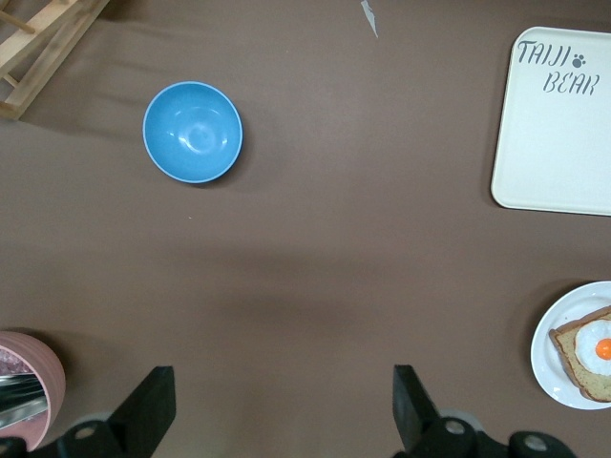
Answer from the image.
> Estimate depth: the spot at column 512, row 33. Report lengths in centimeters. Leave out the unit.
54.0
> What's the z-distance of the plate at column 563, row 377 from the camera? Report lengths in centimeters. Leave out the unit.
61.1
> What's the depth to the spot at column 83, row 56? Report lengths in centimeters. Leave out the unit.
52.8
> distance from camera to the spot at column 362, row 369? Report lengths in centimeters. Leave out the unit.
61.6
